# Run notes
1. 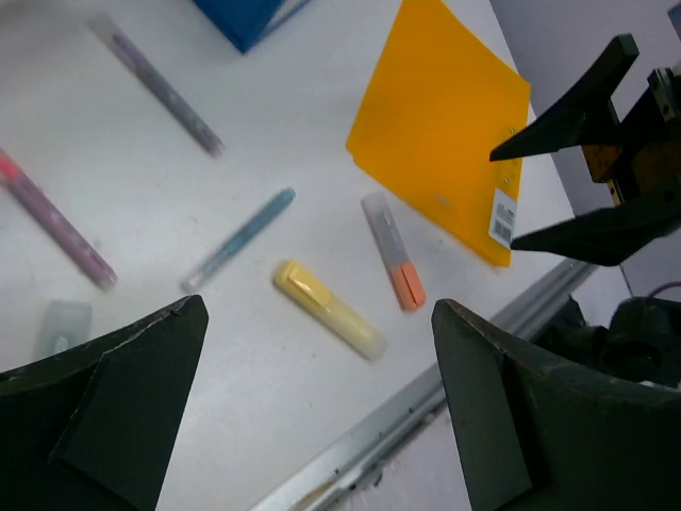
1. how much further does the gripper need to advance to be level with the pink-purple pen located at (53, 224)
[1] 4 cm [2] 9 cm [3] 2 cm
[2]
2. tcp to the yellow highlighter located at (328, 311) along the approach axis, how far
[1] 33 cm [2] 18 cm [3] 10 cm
[3]
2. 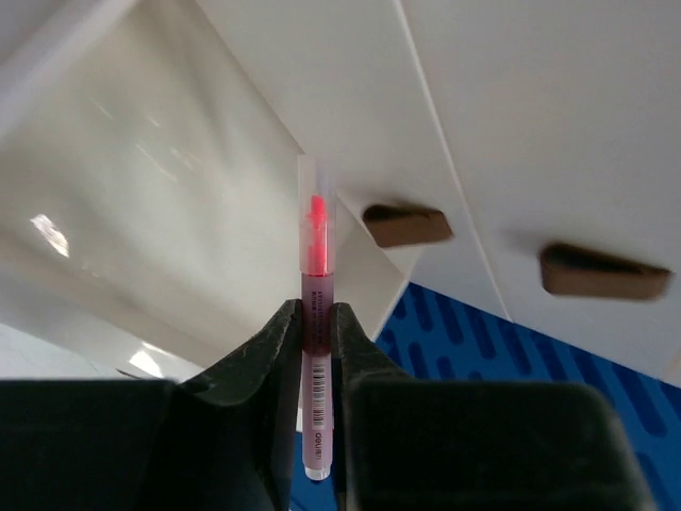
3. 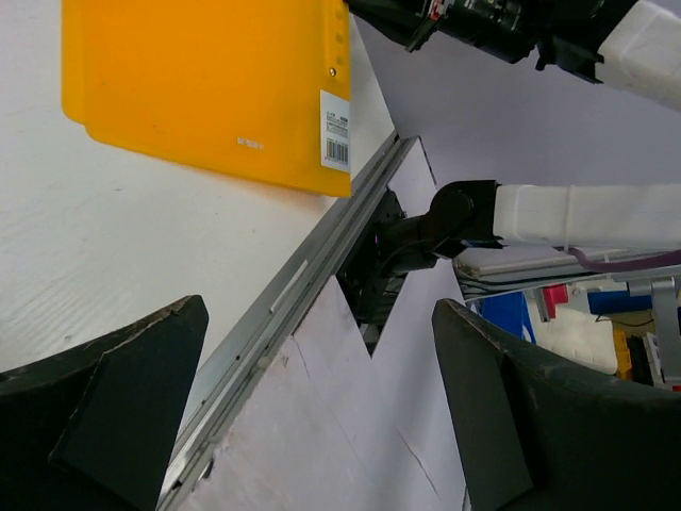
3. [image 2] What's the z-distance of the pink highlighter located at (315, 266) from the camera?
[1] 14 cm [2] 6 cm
[1]
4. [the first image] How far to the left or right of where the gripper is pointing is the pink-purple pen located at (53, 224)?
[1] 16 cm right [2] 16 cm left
[2]
